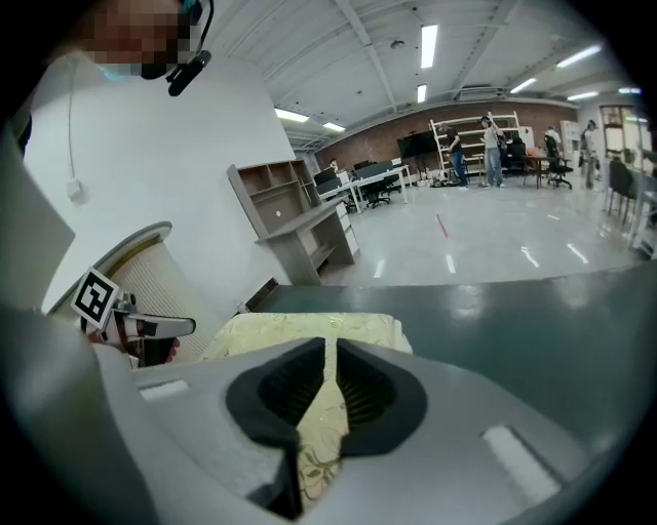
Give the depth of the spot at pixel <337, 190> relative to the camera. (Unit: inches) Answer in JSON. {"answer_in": 139}
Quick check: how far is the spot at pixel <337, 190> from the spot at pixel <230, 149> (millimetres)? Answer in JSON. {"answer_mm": 2852}
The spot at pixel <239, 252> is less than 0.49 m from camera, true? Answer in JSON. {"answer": false}
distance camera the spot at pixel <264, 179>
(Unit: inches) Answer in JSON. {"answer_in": 49}
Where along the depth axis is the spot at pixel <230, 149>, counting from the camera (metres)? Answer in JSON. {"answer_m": 0.99}
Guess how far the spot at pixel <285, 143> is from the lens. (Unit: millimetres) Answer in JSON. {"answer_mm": 1511}
